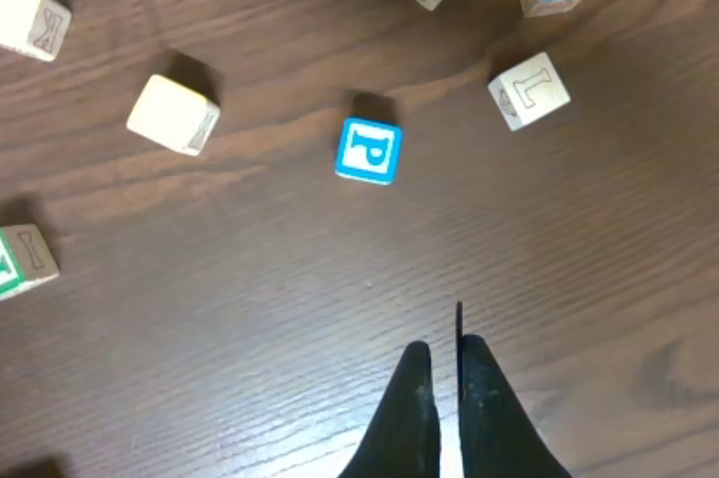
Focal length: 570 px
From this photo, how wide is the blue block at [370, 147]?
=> Approximately 30 mm.
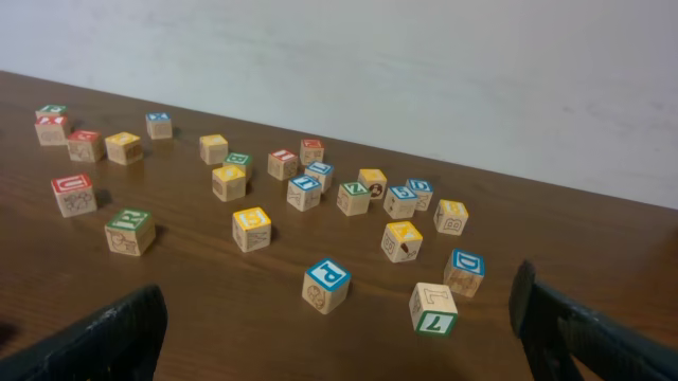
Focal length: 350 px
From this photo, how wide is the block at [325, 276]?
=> Approximately 42 mm.
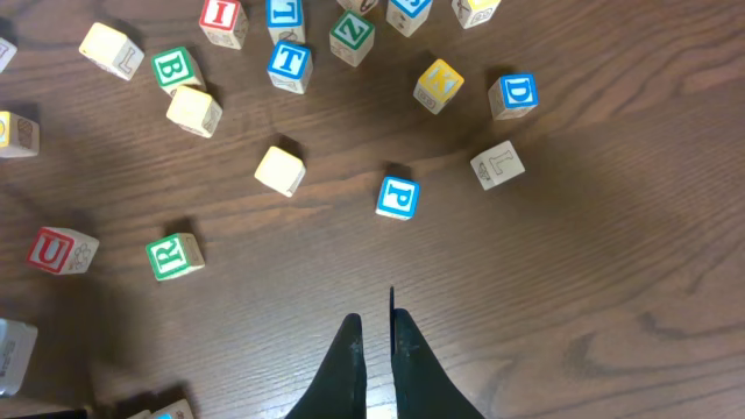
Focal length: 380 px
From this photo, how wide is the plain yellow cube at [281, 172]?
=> Approximately 34 mm.
